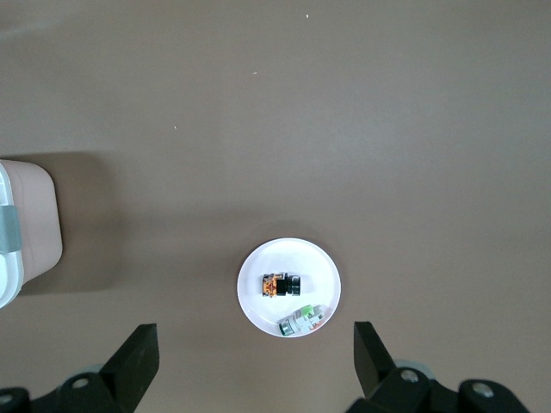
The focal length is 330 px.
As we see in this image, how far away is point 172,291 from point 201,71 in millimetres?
398

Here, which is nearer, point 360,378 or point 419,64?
point 360,378

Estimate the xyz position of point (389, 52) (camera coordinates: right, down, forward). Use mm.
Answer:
(190, -264, 562)

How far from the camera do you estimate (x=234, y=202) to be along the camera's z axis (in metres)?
0.597

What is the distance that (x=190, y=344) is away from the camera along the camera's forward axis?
629 millimetres

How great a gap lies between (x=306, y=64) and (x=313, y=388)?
595mm

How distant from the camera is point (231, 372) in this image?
0.634 metres

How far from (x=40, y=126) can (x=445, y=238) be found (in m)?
0.751

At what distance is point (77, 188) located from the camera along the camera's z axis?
1.968 ft

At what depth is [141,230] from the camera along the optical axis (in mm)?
606

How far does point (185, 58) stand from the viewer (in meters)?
0.571

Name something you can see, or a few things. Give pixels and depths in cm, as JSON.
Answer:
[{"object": "orange switch", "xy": [280, 284], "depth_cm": 58.1}]

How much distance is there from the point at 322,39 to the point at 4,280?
60.6cm

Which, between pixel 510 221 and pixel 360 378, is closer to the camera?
pixel 360 378

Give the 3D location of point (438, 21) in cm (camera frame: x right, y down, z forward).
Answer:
(27.1, -31.3, 55.5)

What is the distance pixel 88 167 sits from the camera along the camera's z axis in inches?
23.43

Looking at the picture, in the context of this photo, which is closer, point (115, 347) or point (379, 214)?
point (379, 214)

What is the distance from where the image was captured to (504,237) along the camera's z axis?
1.945 feet
